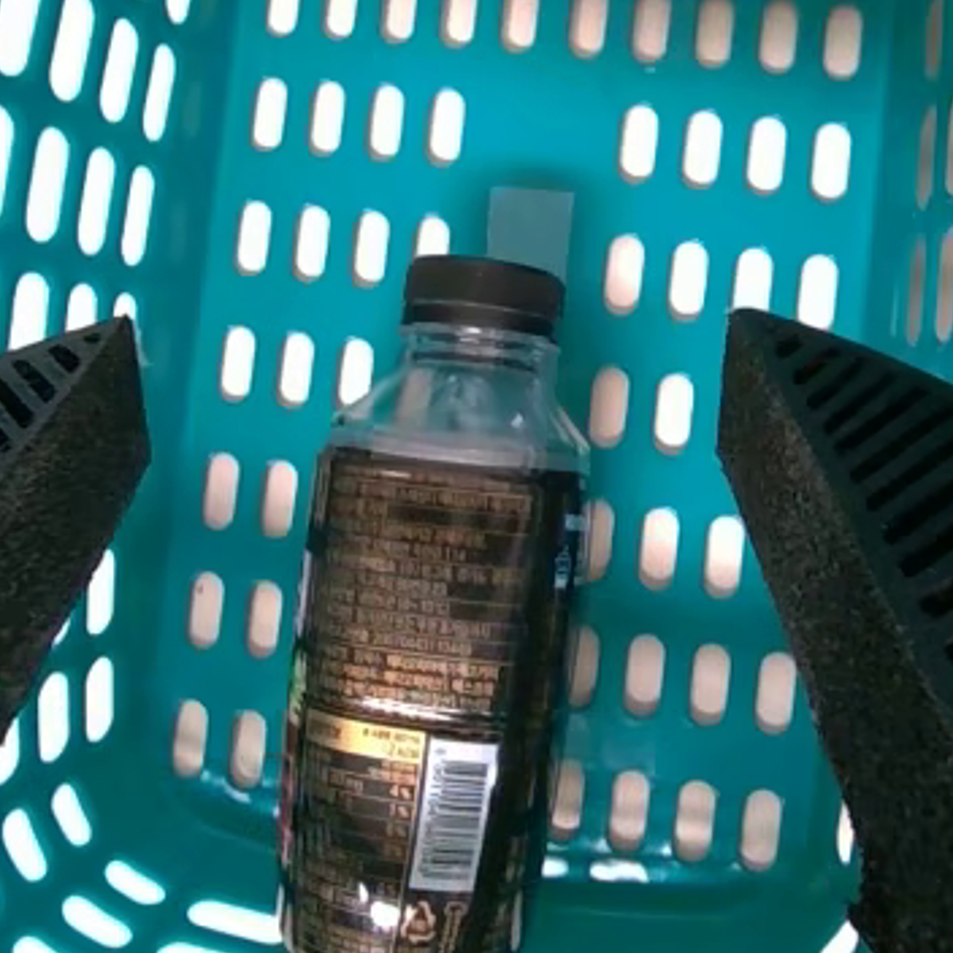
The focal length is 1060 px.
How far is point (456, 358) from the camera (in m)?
0.25
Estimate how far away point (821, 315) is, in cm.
29.4
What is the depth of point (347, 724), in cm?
23.0
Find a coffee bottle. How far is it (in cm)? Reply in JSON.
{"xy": [431, 716], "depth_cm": 22.7}
